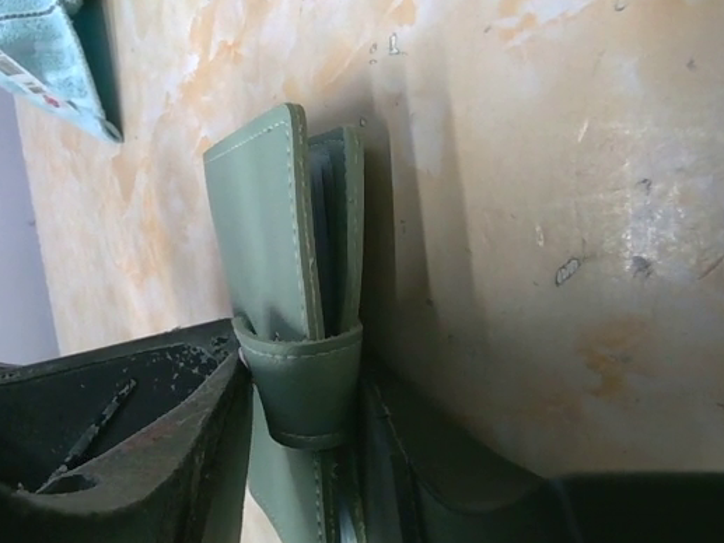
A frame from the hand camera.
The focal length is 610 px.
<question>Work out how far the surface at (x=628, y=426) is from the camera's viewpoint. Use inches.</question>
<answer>3.9 in</answer>
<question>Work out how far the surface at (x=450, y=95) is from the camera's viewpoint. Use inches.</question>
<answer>4.6 in</answer>
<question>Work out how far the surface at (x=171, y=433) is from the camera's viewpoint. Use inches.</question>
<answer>3.6 in</answer>
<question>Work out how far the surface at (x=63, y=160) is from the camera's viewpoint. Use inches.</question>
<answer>16.1 in</answer>
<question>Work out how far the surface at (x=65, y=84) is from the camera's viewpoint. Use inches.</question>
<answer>11.2 in</answer>
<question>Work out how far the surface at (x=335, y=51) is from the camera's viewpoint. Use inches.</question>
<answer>5.6 in</answer>
